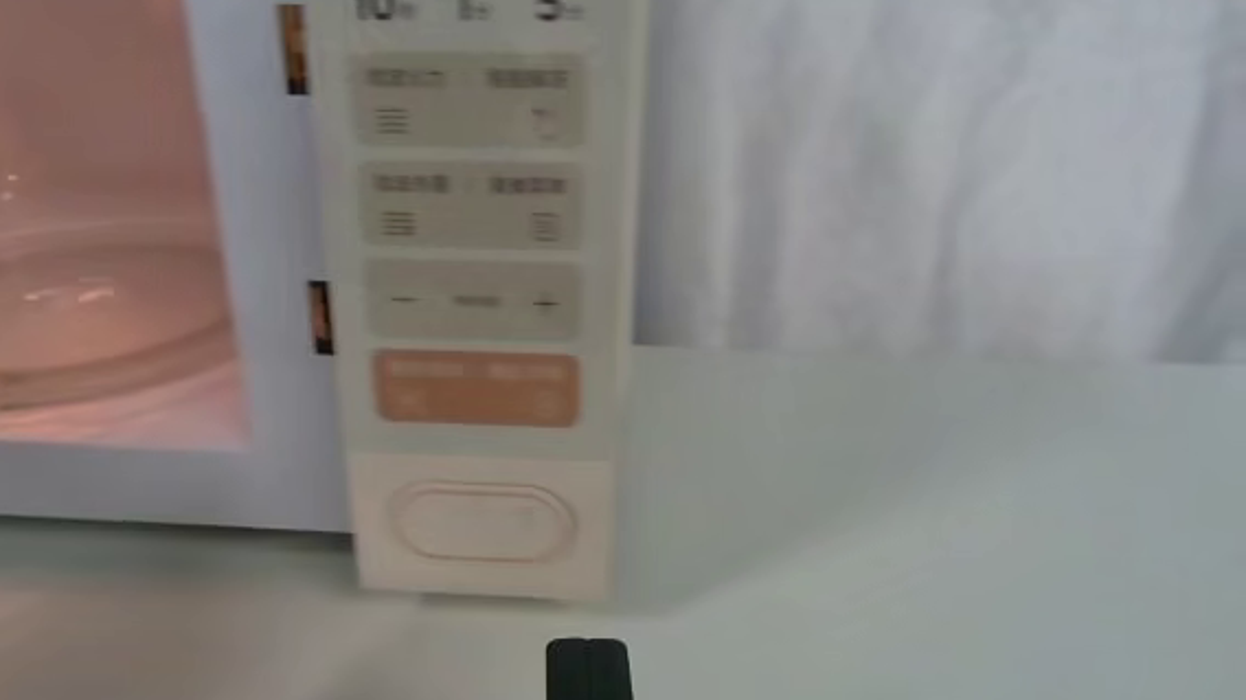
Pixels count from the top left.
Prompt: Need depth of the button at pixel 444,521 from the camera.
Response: ~26.6 cm.

